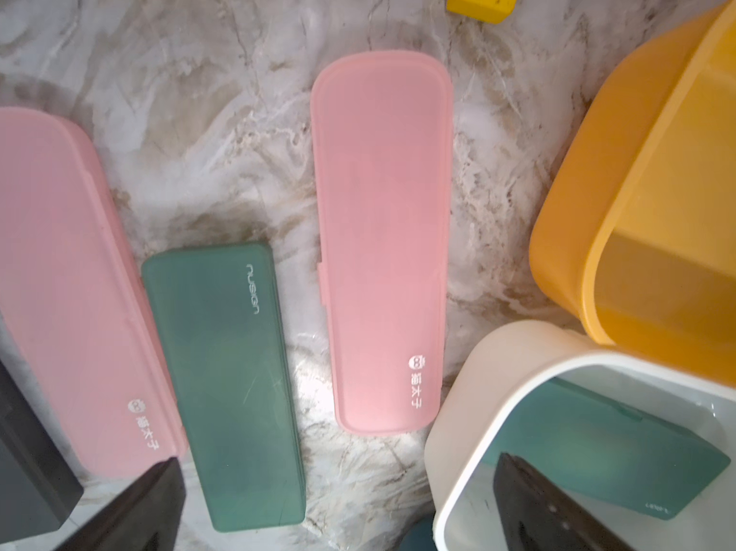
**Question:** lateral offset of the white bin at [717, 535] from the gripper fingers (centimetres)? No need to be exact.
**Answer:** 29 right

**Question:** lateral offset of the pink case at [381, 95] from the gripper fingers (centimetres)? No need to be exact.
**Answer:** 2 right

**Question:** lateral offset of the green case at [211, 289] from the gripper fingers (centimetres)? No need to be exact.
**Answer:** 7 left

